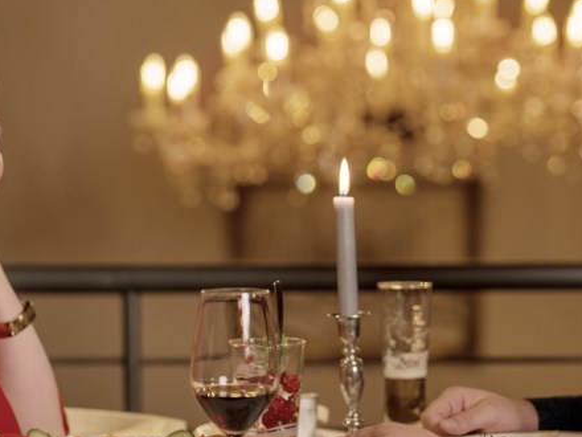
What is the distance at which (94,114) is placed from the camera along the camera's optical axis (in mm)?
6579

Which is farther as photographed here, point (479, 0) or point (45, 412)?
point (479, 0)

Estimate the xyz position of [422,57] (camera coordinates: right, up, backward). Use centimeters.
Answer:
(53, 64, -513)

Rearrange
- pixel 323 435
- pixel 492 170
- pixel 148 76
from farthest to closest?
pixel 492 170 > pixel 148 76 > pixel 323 435

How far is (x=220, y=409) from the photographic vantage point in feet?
4.30

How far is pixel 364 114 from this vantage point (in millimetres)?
5461

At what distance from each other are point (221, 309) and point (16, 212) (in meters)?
5.46

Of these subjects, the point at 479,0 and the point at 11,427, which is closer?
the point at 11,427

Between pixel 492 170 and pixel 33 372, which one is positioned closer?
pixel 33 372

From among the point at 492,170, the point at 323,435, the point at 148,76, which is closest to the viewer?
the point at 323,435

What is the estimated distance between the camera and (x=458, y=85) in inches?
205

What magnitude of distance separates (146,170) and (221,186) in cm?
49

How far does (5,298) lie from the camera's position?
2104 millimetres

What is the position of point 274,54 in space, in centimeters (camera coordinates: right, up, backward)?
(-6, 63, -495)

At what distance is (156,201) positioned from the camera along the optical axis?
660 cm

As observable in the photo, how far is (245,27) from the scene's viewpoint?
4.96m

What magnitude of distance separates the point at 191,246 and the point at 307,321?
1.12 meters

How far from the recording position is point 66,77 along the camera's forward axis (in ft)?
21.5

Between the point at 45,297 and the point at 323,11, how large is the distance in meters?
2.22

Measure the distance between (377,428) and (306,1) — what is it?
5.13 m

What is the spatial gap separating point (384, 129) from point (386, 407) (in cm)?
364

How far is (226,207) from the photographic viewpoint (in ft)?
21.4

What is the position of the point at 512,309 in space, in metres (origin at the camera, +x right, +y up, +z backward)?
(1.12, -0.46, -6.50)
